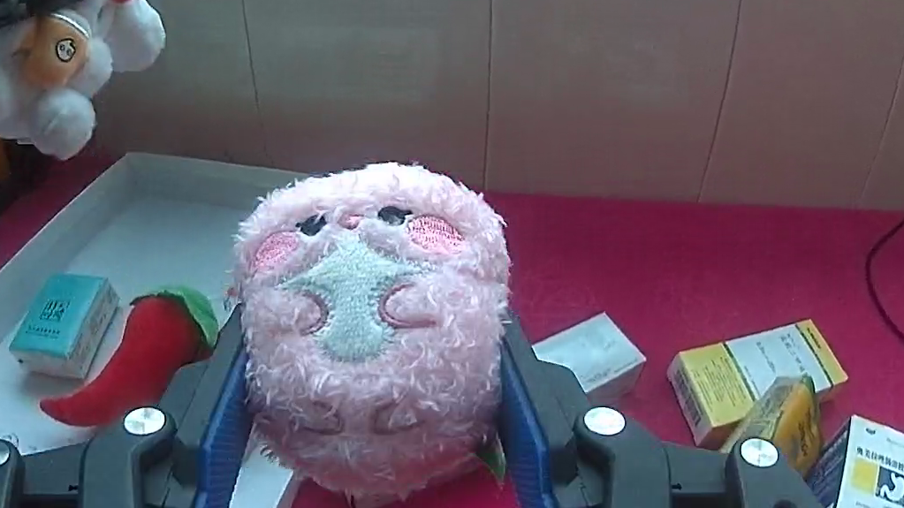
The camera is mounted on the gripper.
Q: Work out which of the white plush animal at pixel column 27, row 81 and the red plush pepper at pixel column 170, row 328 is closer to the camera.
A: The white plush animal is nearer.
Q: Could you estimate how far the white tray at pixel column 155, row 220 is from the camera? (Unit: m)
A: It's about 0.437 m away.
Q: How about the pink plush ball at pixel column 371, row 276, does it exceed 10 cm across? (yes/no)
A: no
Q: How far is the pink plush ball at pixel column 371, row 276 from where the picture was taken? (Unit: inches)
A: 4.0 in, roughly.
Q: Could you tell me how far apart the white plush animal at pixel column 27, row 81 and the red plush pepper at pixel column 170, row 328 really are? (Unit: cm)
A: Estimated: 16.9 cm.
